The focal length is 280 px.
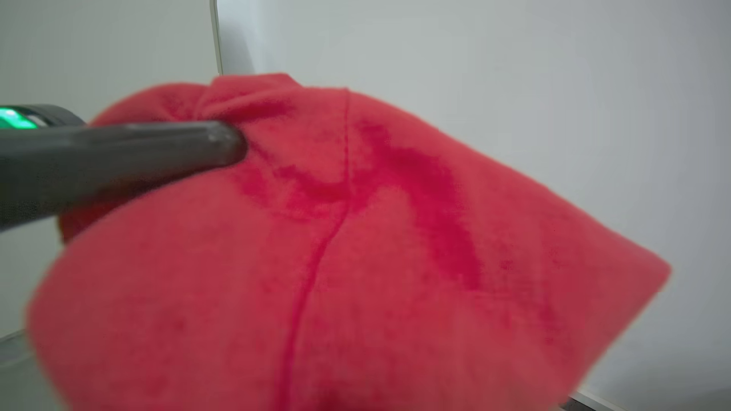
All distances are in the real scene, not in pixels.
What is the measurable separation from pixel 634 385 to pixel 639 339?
0.336 feet

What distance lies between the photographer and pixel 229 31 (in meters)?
0.72

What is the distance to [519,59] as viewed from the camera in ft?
1.36

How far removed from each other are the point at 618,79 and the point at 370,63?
1.379ft

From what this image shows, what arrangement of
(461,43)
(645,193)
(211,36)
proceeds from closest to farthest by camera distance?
(645,193), (461,43), (211,36)

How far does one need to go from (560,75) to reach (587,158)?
12.6cm

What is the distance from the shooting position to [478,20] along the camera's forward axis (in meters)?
0.43

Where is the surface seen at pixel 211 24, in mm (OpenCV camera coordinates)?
(-308, -407, 546)

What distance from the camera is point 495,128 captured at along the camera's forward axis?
0.47 metres

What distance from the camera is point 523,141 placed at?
45.2cm

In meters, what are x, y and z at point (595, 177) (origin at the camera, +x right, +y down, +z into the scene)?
(0.341, -0.075, 0.407)

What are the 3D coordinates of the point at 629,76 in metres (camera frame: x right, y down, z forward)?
(0.340, -0.196, 0.344)

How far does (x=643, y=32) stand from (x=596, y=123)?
0.11 m

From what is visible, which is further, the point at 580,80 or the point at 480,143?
the point at 480,143

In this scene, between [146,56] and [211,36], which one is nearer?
[146,56]

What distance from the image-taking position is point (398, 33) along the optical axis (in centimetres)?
51.8

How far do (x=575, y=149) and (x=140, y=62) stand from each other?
75.3 centimetres

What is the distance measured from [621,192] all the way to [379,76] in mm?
467

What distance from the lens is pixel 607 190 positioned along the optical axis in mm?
403

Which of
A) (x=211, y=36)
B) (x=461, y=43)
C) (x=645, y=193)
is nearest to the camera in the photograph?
(x=645, y=193)

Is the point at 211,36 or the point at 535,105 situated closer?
the point at 535,105

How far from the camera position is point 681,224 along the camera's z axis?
0.36m

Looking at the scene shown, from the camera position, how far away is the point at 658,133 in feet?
1.13
